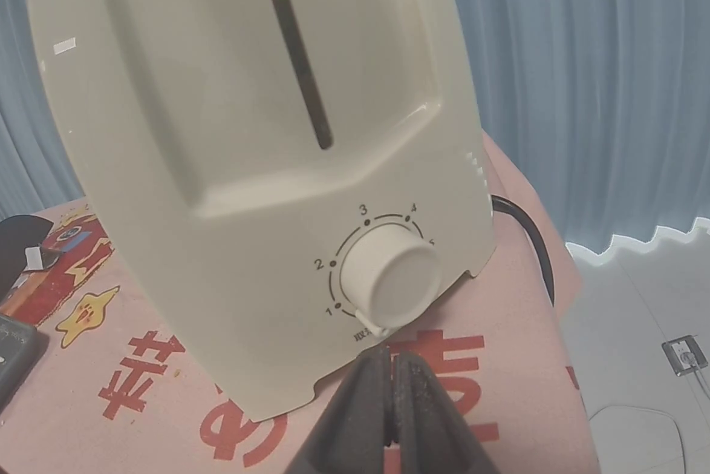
1. How much jaw opening does the dial at pixel (387, 278) require? [centimeters]
2.7
2. How far back from the lens is the dial at pixel (387, 278)? [centimeters]
8.1
